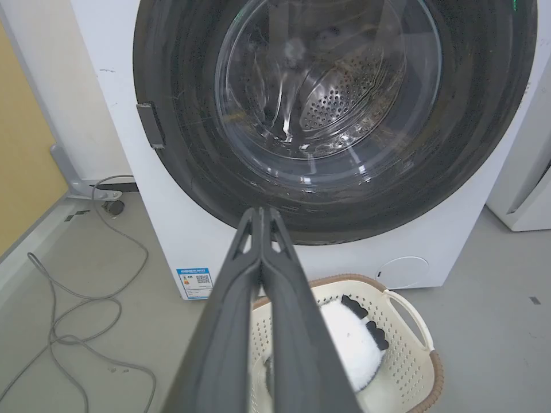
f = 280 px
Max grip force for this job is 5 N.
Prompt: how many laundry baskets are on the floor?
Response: Just one

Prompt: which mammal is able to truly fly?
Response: The bat

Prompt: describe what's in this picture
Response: A gripper points at a front-loading washing machine with a cream basket on the floor in front of it holding a white and black item, and a grey cable lies on the floor to the left.

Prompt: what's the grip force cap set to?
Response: The grip force cap is 5 N.

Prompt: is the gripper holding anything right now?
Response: No, the gripper's fingers look closed together with nothing clearly held between them.

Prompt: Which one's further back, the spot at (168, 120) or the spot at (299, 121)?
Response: spot at (299, 121)

